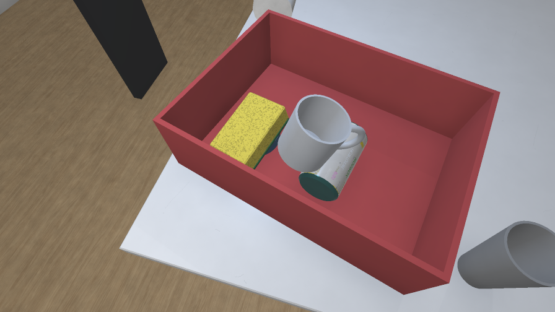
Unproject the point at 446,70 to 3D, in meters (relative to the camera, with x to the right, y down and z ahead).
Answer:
(0.364, -0.184, 0.610)

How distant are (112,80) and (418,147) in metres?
1.99

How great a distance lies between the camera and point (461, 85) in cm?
43.1

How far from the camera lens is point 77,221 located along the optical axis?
138.8cm

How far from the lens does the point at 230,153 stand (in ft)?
1.41

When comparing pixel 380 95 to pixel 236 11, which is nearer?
pixel 380 95

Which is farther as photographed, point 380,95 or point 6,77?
point 6,77

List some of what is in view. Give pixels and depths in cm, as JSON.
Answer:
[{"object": "cup", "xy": [500, 264], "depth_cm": 31.7}, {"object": "mug", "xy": [321, 126], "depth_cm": 41.2}, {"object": "sponge", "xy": [251, 130], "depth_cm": 43.8}]

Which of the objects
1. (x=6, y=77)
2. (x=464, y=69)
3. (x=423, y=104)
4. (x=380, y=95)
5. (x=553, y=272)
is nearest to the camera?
(x=553, y=272)

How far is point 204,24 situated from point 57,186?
1.49 metres

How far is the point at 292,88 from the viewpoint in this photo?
0.58 m

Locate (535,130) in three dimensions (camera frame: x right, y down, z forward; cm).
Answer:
(47.9, -4.8, 52.8)

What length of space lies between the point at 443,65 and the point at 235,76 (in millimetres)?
452

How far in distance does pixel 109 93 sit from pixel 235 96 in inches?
64.73

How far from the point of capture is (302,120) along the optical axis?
1.345ft

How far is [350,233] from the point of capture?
0.32 metres

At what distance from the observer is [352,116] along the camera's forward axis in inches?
21.34

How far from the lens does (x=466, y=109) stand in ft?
1.50
